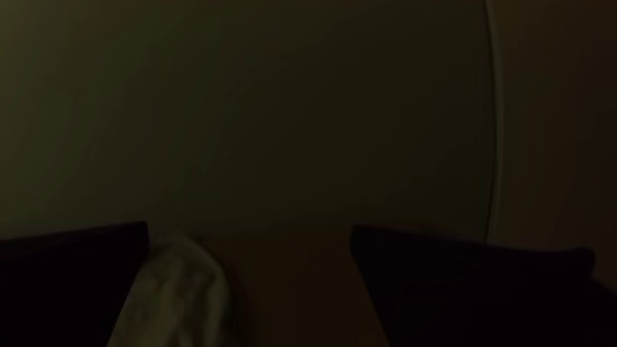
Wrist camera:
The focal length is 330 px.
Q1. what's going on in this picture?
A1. it's a very dark, dim shot with two black gripper-like shapes at the bottom, a crumpled pale thing near the left one, and a plain dull surface behind them.

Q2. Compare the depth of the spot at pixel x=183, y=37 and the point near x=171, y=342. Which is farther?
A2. spot at pixel x=183, y=37

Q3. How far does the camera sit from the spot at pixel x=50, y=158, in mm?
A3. 501

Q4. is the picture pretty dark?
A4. yes, it's very dimly lit.

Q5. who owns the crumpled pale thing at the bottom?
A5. can't tell from the photo

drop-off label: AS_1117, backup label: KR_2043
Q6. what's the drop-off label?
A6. AS_1117

